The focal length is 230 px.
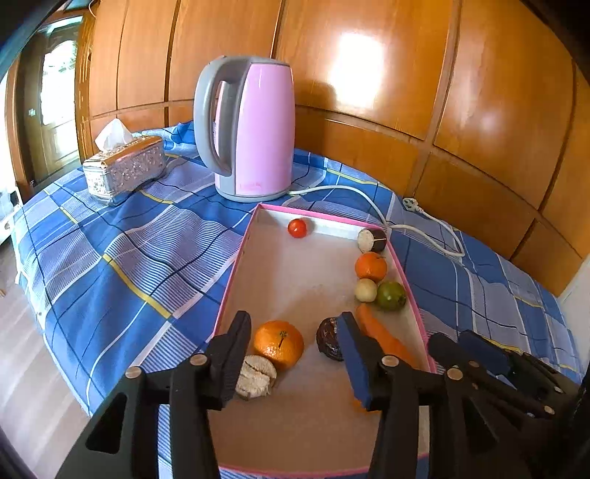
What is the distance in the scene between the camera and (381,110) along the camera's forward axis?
0.38 metres

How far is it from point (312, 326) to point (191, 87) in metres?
0.70

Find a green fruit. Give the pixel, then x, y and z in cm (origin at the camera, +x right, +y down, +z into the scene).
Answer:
(391, 296), at (10.3, 4.2, 21.9)

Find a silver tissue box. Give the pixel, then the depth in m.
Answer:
(124, 170), 0.316 m

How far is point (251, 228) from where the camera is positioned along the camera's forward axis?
0.28 meters

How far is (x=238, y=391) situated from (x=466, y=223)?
58.3cm

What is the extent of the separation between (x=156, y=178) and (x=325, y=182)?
1.223 feet

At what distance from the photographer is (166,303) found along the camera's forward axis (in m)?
0.19

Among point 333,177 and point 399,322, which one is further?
point 333,177

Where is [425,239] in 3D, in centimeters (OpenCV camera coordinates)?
(22.8, -2.8, 34.1)

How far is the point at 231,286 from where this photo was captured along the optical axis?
0.644 ft

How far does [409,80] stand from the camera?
31.2cm

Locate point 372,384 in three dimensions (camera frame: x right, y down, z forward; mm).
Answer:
(28, 45, 66)

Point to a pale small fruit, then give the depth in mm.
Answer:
(366, 290), 228 mm

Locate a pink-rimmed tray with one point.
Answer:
[240, 259]

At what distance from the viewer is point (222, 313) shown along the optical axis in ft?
0.56

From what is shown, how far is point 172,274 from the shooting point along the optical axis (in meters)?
0.22

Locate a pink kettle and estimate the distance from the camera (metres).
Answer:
(251, 129), 0.286 metres

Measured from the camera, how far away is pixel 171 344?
0.16 meters

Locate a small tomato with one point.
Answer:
(297, 227)

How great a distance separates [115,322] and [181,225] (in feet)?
0.55

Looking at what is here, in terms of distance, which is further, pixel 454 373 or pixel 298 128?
pixel 298 128
